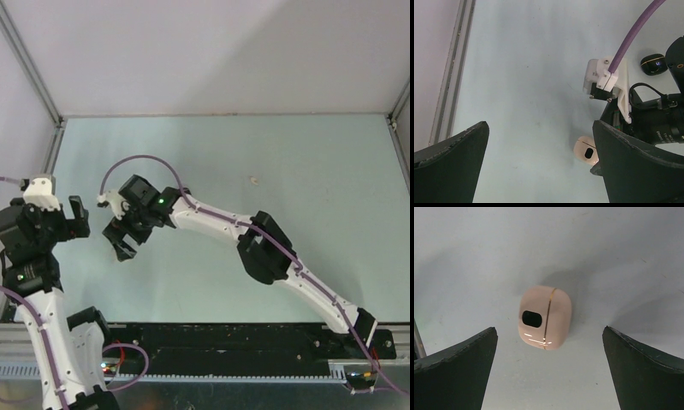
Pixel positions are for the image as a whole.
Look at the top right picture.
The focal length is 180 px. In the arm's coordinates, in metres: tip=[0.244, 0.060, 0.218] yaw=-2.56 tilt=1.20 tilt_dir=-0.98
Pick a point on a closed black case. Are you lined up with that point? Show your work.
Closed black case: at (653, 64)
Going straight down, the gripper lands at: (544, 147)
Gap right in the picture ~ 0.230 m
Gap up in the picture ~ 0.165 m
Picture right, in the arm's axes = (cos(yaw), sin(yaw)) = (cos(-2.56), sin(-2.56)) = (-0.836, -0.549)
Picture up, in the arm's axes = (-sin(yaw), cos(yaw)) = (0.549, -0.836)
Move = gap right * picture right + gap up * picture up = 0.230 * (-0.836, -0.549) + 0.165 * (0.549, -0.836) = (-0.102, -0.264) m
Target = tip + move = (0.244, 0.060) + (-0.102, -0.264) = (0.142, -0.204) m
Length of the move = sqrt((-0.102)**2 + (-0.264)**2) = 0.283 m
Lined up (within 0.02 m)? 0.283 >= 0.02, so no
